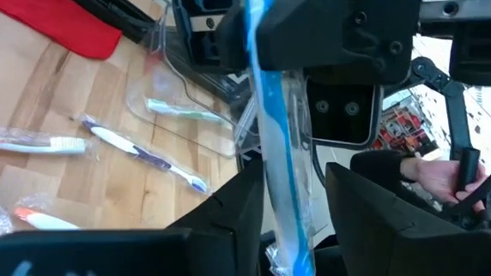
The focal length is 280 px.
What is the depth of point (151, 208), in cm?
33.1
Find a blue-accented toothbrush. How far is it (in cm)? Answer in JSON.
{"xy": [105, 134], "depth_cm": 32.7}
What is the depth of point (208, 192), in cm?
42.5
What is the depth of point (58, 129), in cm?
29.0
